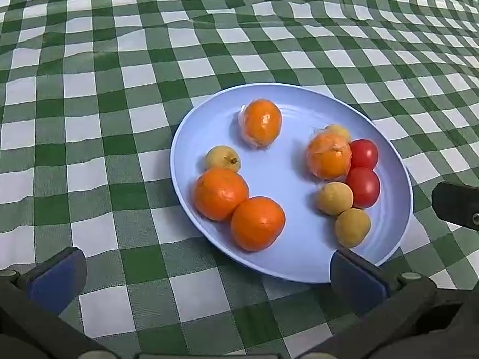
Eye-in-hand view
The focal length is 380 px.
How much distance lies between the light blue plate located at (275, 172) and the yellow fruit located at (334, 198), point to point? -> About 5.7 centimeters apart.
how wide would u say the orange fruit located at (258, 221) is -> Somewhere near 3.8 centimeters.
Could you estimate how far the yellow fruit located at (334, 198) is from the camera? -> Somewhere near 27.8 centimeters.
